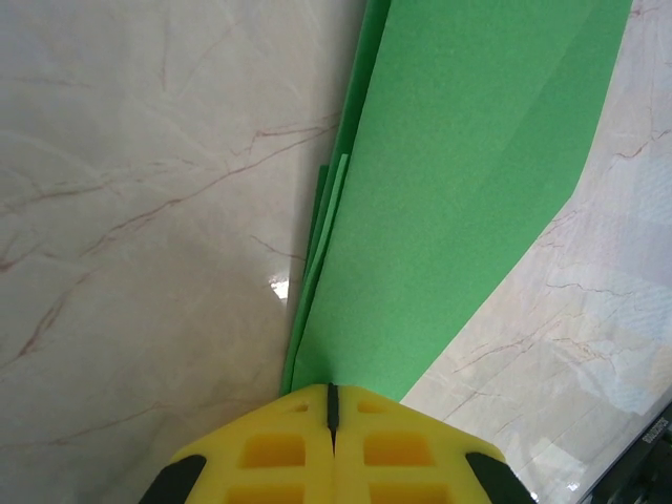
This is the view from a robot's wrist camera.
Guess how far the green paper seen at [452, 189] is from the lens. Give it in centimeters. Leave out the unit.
9.8
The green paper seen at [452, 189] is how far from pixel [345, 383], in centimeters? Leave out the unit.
5.2
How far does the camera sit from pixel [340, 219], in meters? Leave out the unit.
0.080
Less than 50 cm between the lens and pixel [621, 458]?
Yes.
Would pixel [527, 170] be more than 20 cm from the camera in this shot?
No.
